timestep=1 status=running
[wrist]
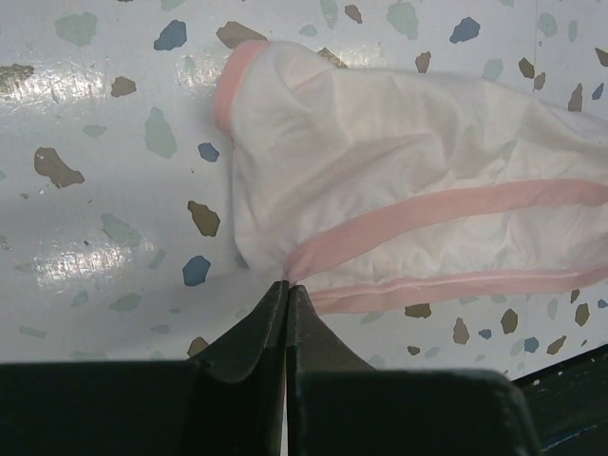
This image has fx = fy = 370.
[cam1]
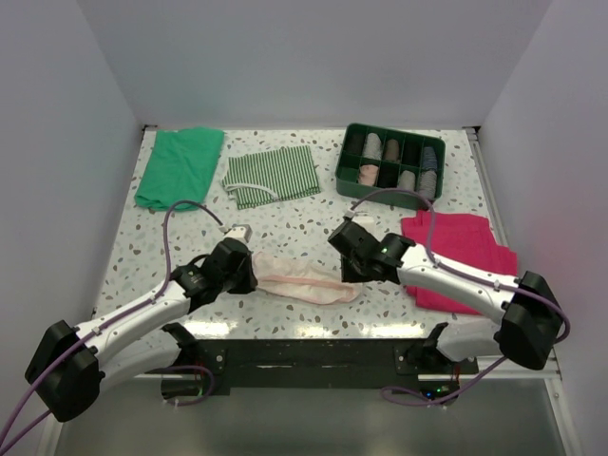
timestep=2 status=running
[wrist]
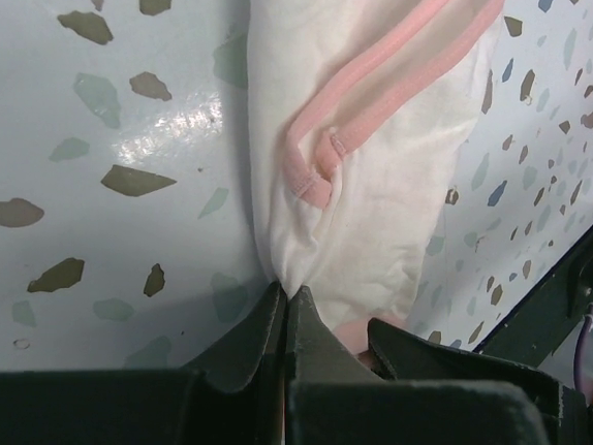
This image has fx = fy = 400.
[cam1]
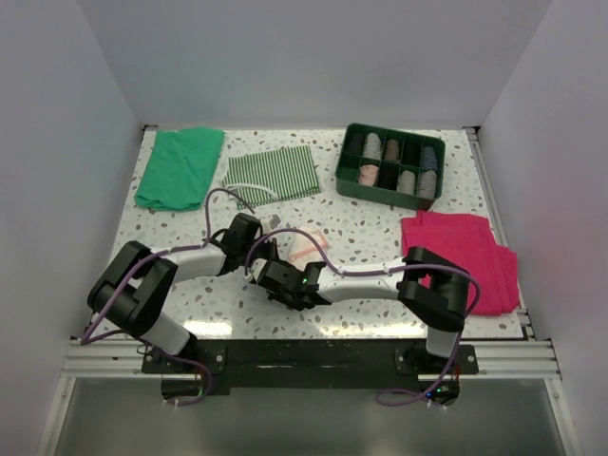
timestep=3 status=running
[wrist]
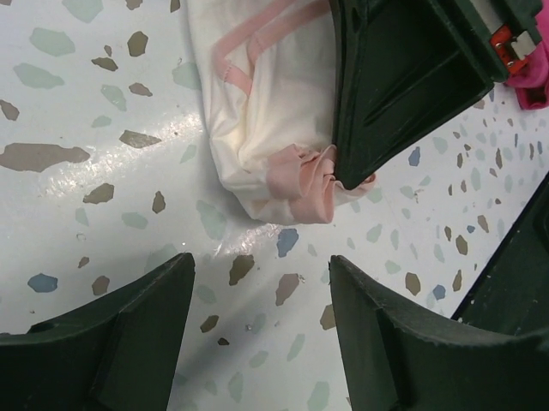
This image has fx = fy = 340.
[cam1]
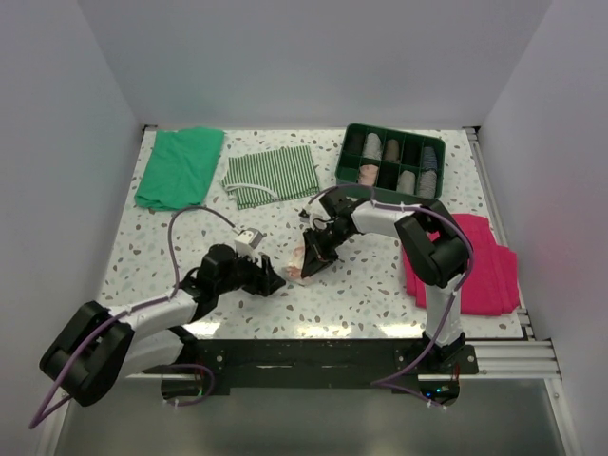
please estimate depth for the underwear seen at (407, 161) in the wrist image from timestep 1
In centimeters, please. Around 18.1 cm.
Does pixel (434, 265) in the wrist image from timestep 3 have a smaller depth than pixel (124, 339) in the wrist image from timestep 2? No.
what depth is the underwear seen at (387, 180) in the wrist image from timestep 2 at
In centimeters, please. Around 14.9 cm.
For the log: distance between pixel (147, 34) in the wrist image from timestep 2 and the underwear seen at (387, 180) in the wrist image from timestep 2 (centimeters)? Around 9.2 cm.
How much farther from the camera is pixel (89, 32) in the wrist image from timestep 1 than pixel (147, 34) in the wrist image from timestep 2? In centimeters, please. 4.7 cm.
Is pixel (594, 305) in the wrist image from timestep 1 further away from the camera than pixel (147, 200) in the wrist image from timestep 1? Yes.
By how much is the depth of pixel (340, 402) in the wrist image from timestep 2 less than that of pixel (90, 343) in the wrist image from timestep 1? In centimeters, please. 13.8 cm.
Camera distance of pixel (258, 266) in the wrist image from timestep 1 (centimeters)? Around 18.1 cm.
